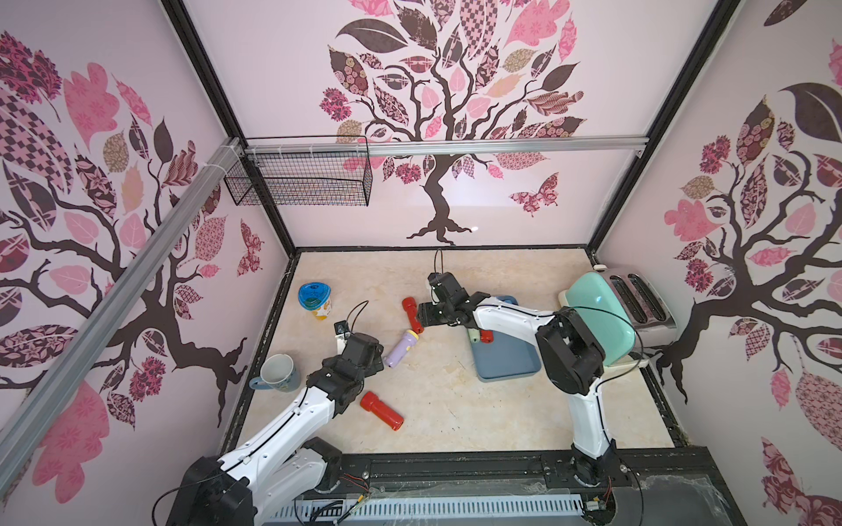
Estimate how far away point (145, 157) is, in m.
0.634
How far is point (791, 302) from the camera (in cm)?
60.0
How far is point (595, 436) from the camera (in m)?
0.614
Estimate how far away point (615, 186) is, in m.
1.095
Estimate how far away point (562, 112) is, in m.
0.900
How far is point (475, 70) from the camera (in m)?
0.810
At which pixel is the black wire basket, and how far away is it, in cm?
(254, 179), 97.6 cm
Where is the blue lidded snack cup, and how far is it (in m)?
(314, 296), 0.961 m
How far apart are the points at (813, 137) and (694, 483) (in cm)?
75.1
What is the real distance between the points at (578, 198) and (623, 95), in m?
0.340
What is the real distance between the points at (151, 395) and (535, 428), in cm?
87.3
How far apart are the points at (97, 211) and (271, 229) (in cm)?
60.7
